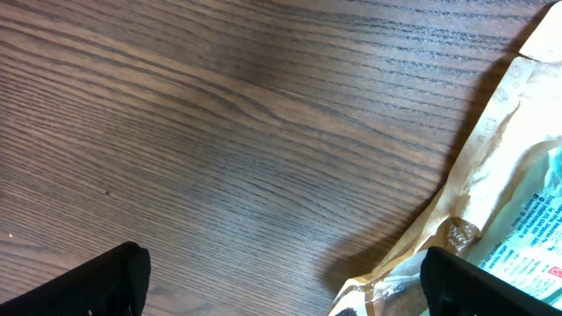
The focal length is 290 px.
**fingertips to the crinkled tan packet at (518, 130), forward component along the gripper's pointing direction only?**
In the pointing direction, the distance still to close between the jaws and the crinkled tan packet at (518, 130) is 0.059m.

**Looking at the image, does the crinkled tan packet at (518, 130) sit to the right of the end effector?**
yes

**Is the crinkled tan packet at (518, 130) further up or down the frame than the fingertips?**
The crinkled tan packet at (518, 130) is further up in the frame.

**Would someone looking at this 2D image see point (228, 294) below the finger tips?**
Yes.

